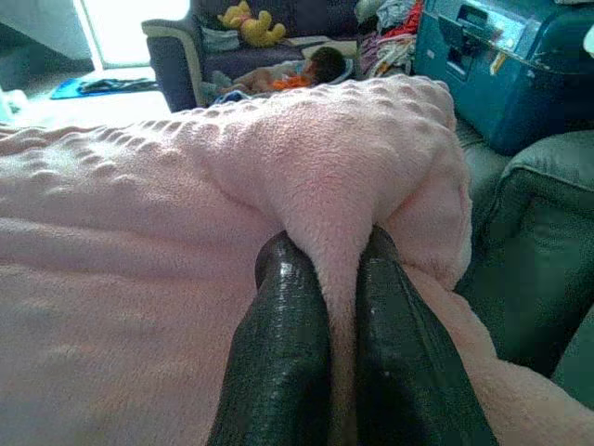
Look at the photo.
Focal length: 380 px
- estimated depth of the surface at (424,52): 101.9 centimeters
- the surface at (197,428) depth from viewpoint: 7.8 centimeters
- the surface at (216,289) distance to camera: 10.4 centimeters
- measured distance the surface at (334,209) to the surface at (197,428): 5.4 centimeters
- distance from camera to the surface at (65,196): 12.1 centimeters
